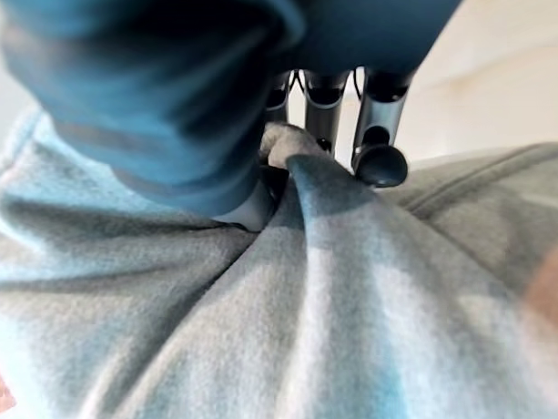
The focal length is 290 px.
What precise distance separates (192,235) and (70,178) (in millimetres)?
37

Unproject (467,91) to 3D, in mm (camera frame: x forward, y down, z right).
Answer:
(499, -193, 308)

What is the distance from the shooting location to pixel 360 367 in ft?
0.262

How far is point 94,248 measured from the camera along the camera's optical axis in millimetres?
80

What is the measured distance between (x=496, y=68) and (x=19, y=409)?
617mm

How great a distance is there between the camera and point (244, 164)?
74mm

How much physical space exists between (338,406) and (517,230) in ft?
0.277

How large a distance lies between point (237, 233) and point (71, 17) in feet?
0.224

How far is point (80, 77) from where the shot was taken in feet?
0.143

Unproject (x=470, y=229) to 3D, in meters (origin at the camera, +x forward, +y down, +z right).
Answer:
(0.106, 0.007, 0.068)

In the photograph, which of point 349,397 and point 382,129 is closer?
point 349,397

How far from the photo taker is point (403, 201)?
11.7cm

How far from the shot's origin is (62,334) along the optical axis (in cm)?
7.2

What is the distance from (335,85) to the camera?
11.1cm

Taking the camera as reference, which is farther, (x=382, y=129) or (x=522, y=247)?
(x=382, y=129)

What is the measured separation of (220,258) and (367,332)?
4.9 centimetres

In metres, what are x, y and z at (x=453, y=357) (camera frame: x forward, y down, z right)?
(0.077, 0.039, 0.046)

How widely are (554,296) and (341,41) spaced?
0.306 feet

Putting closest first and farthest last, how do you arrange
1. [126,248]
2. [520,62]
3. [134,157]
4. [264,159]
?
[134,157]
[126,248]
[264,159]
[520,62]

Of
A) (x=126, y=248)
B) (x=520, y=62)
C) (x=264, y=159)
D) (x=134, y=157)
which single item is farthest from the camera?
(x=520, y=62)

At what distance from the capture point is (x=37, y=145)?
0.245 feet

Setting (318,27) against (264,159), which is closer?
(318,27)

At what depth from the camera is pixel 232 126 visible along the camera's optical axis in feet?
0.207
